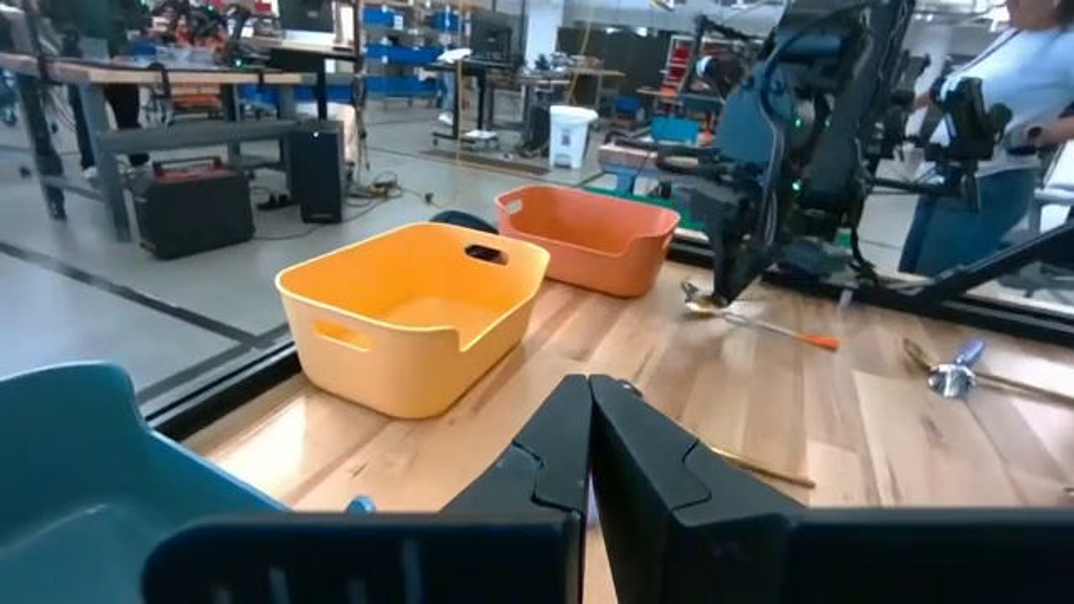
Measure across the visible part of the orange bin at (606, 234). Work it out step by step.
Physical size ≈ 19.2 cm
Edges: (499, 220), (663, 257)
Apparent size = √((663 - 499)² + (257 - 220)²) = 168 px
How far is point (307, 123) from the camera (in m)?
3.559
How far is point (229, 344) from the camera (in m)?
2.069
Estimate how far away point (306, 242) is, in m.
3.187
